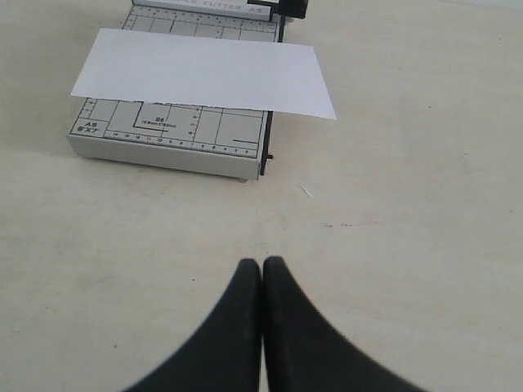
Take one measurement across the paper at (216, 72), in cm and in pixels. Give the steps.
Real size ≈ 25.1 cm
Opposite edges: (86, 61), (324, 82)
Size in pixels = √((324 − 86)² + (82 − 61)²) = 239 px
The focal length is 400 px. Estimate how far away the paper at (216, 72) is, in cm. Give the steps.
Depth = focal length × real size ÷ size in pixels = 400 × 25.1 ÷ 239 = 42.0 cm
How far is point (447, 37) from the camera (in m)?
0.54
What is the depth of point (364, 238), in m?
0.37
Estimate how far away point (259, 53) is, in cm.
44.6
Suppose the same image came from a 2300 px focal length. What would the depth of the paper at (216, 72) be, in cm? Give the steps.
Depth = focal length × real size ÷ size in pixels = 2300 × 25.1 ÷ 239 = 241.5 cm
